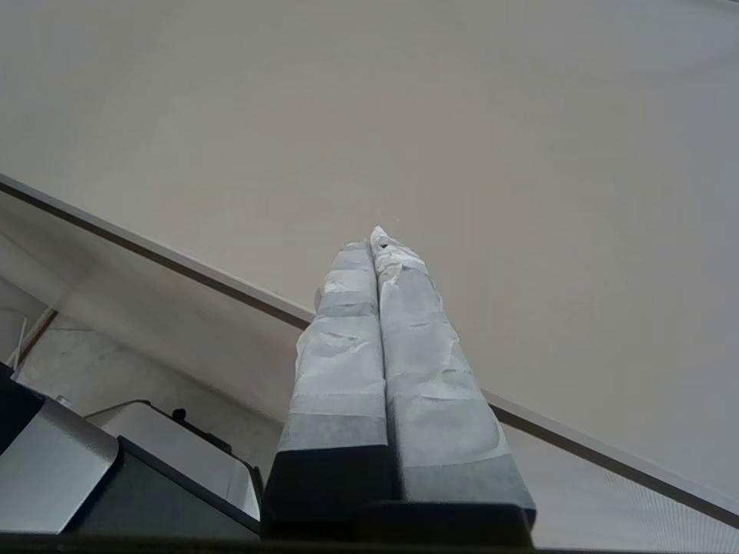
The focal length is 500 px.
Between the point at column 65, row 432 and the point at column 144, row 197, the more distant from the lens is the point at column 65, row 432.
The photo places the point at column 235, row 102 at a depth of 25.9cm.
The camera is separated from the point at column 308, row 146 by 24.9cm.
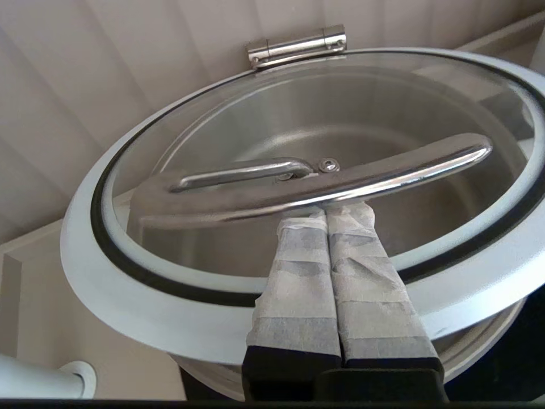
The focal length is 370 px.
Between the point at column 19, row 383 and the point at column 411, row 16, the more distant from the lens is the point at column 411, row 16.
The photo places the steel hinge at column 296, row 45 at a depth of 41.7cm.
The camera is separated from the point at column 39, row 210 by 48.3cm.
